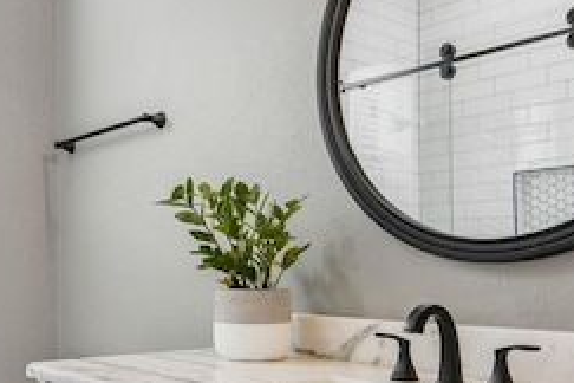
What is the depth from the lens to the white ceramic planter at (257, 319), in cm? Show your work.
Edge pixels: (212, 324), (293, 324)
True span across the line of sight ≈ 18.4 cm
Span in the image = 293 - 212 = 81 px
Focal length ≈ 730 px
Depth = focal length * true span / span in the image = 730 * 18.4 / 81 = 165.8 cm
